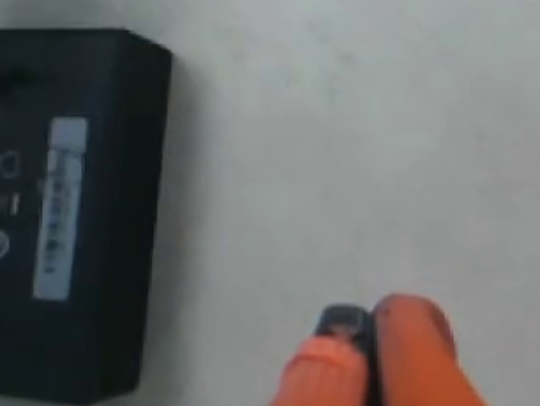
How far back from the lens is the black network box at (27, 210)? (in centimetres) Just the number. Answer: 20.4
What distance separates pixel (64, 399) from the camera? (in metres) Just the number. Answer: 0.197
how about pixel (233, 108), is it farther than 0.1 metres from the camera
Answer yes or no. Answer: yes
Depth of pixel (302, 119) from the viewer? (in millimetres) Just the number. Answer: 206
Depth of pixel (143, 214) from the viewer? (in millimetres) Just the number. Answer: 202
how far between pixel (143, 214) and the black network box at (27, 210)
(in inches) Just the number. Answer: 1.0
